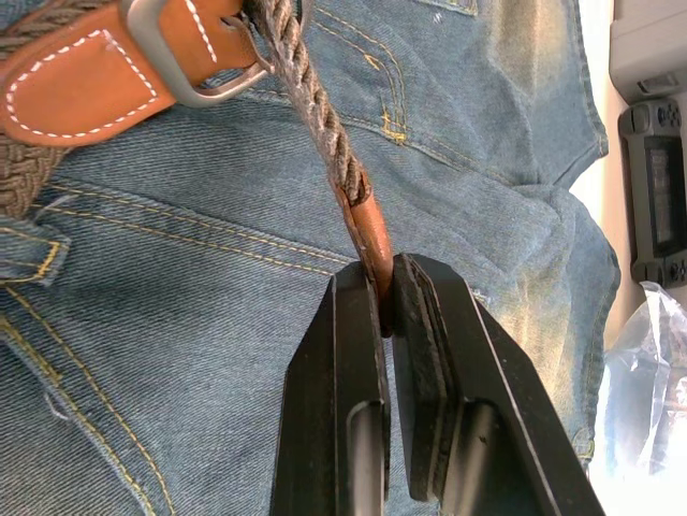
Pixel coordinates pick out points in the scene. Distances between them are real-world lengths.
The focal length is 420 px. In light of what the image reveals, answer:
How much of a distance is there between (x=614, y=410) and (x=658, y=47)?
344 mm

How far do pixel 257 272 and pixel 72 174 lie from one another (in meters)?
0.058

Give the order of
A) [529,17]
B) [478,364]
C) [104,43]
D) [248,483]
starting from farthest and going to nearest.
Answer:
[529,17] → [248,483] → [104,43] → [478,364]

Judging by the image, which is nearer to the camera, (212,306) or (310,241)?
(212,306)

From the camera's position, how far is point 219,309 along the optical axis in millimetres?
127

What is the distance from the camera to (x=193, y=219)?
12.2cm

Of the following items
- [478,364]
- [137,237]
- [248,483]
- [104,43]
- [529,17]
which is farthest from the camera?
[529,17]

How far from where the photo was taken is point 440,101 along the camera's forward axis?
0.702 feet

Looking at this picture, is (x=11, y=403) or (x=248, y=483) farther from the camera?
(x=248, y=483)

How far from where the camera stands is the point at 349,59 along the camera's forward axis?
0.172 meters

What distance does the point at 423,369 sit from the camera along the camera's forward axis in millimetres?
63

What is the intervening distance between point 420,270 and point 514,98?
0.234 metres

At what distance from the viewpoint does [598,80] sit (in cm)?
41.2

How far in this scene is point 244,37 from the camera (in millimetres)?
94

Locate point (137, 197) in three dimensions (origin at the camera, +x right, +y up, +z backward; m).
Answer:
(-0.055, 0.015, -0.111)

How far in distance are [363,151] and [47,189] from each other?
11.0 centimetres

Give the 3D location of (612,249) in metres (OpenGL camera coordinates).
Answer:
(0.241, 0.003, -0.376)

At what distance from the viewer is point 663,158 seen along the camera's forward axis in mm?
441

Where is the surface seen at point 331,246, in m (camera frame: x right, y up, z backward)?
(-0.005, 0.002, -0.159)

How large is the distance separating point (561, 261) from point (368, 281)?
0.809 ft

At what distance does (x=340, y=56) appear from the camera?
0.553 feet

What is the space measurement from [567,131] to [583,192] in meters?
0.062
